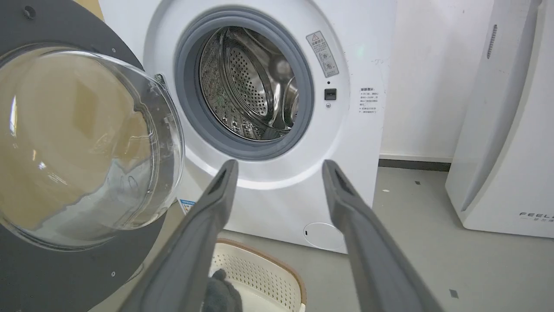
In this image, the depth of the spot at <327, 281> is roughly 0.57 m.
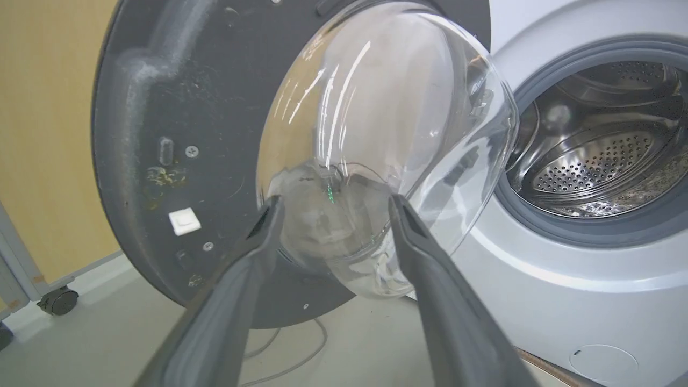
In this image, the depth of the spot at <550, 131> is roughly 0.71 m.
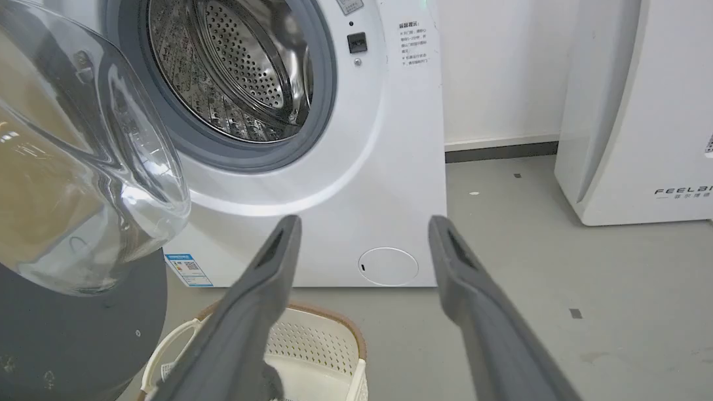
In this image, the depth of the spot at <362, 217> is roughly 0.54 m.
